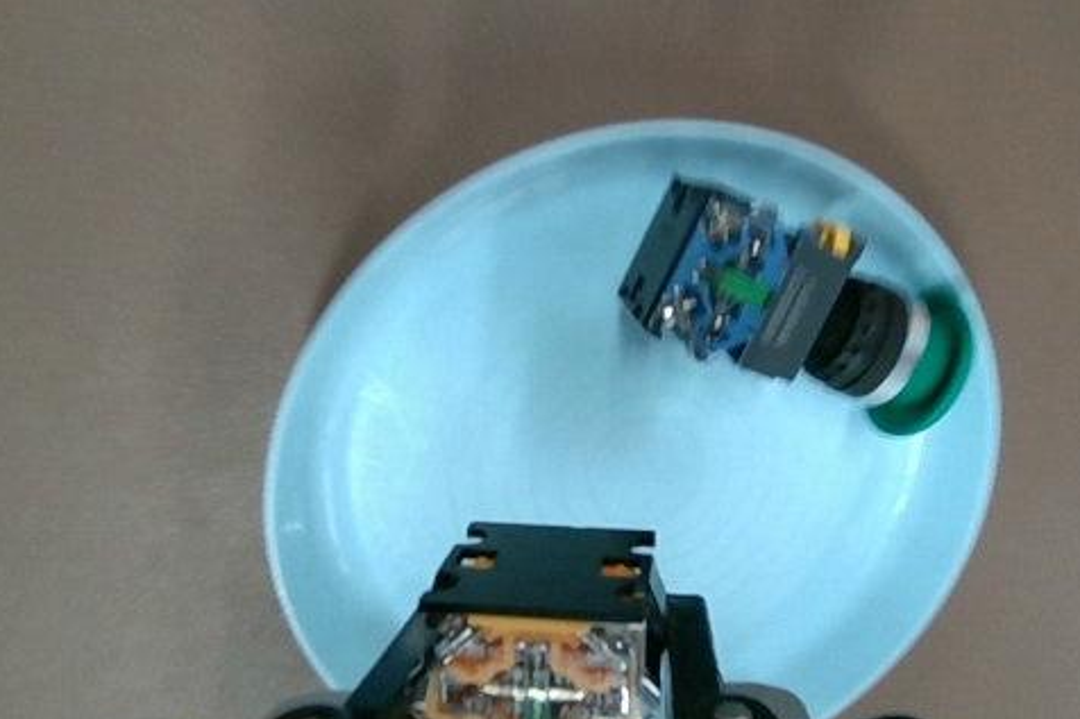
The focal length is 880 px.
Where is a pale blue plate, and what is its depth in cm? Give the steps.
Location: (477, 382)
Edges: (286, 389), (997, 436)
Size in the image = sqrt((997 - 286)**2 + (436 - 389)**2) = 713 px
Real size ~ 17.8 cm
Depth = focal length * real size / size in the image = 880 * 17.8 / 713 = 22.0 cm
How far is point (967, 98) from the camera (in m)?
0.220
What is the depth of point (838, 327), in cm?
20.0
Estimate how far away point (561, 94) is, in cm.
20.0
